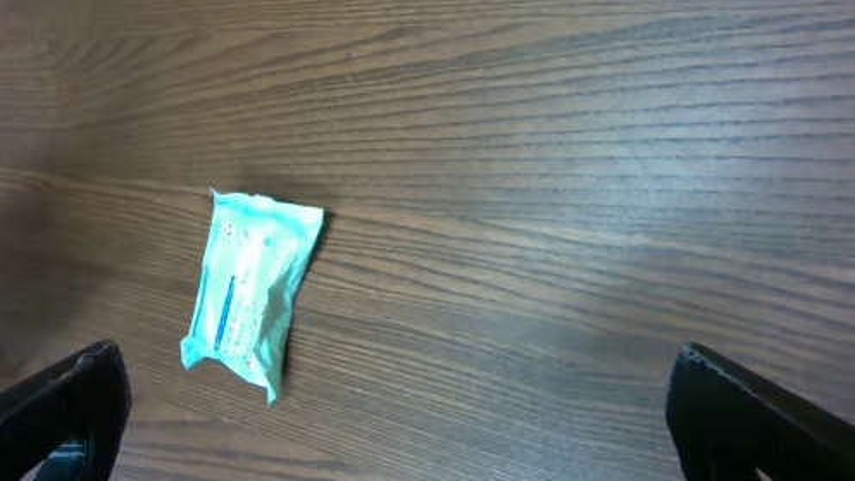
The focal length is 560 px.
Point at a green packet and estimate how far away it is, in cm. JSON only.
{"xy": [264, 231], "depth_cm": 37.0}
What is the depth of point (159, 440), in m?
0.418
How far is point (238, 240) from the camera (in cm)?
37.1
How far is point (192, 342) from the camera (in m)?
0.381
